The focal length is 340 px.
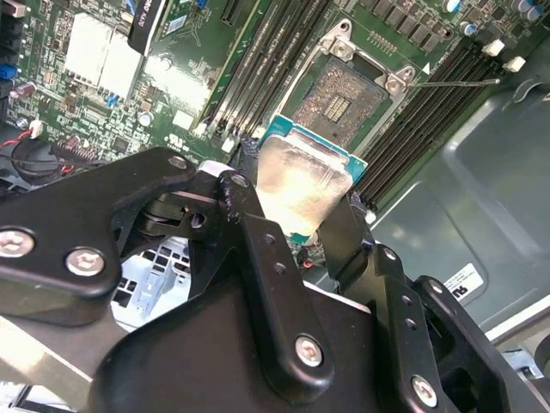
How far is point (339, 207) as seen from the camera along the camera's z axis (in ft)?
0.49

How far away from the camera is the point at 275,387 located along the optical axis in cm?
5.9

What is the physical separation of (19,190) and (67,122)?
0.227 feet

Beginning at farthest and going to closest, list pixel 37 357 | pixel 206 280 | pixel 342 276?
pixel 342 276, pixel 206 280, pixel 37 357

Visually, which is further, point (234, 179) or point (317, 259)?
point (317, 259)

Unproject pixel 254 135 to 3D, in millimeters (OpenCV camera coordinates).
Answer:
(-14, -54, 266)

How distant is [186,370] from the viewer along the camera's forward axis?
55mm

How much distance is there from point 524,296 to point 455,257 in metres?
0.05

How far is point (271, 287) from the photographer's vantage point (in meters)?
0.07

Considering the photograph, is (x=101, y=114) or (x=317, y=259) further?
(x=317, y=259)

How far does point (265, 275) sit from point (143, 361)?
0.096ft

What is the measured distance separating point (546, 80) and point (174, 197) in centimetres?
24.3

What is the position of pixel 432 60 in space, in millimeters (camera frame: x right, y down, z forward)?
(110, -99, 233)

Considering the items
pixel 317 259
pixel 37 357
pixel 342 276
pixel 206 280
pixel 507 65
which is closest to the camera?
pixel 37 357

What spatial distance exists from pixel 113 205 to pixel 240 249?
3.1 cm

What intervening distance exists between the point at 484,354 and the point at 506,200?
146 millimetres

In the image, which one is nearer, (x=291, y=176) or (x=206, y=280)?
(x=206, y=280)

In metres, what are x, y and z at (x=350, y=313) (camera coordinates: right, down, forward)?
(0.020, 0.028, 0.087)

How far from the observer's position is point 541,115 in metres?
0.21

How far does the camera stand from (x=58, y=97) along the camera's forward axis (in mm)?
252

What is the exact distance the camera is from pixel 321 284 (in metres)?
0.34

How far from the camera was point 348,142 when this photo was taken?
0.872 ft

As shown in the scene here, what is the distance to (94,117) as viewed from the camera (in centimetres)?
26.1
